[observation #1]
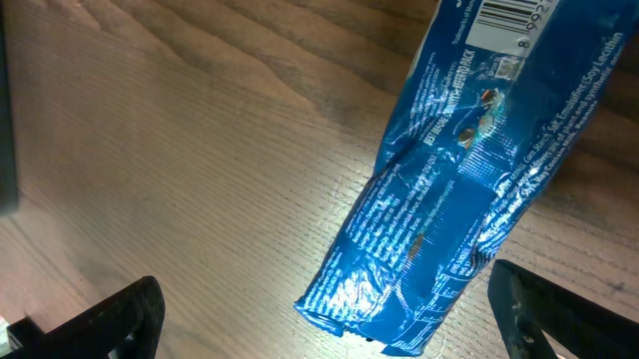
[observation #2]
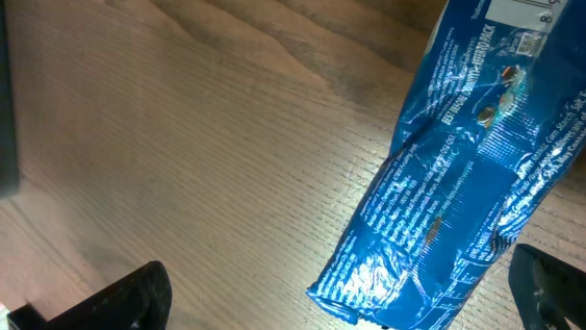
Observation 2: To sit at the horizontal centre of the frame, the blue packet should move left.
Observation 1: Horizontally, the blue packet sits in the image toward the right.
